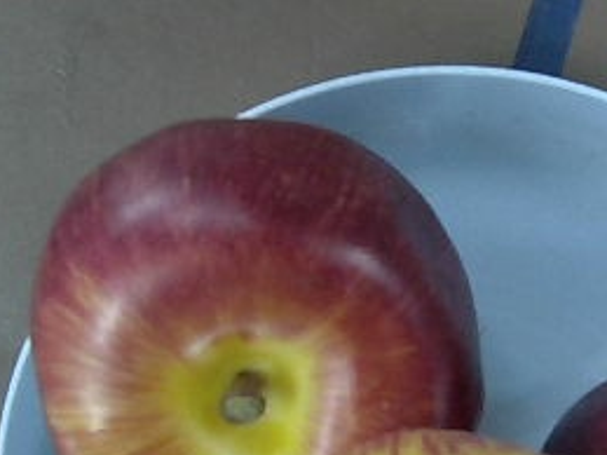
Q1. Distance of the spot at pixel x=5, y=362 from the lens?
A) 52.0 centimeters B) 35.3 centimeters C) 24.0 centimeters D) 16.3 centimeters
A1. C)

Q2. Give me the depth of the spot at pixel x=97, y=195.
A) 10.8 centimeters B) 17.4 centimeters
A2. B)

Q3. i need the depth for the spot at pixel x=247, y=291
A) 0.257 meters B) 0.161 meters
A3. B)

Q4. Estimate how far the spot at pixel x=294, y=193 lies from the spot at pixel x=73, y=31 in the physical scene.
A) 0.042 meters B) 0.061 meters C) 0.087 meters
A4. C)

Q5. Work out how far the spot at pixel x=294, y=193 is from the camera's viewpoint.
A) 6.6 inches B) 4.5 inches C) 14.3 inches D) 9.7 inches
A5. A)

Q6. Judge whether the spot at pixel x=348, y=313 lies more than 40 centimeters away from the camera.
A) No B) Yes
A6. A)

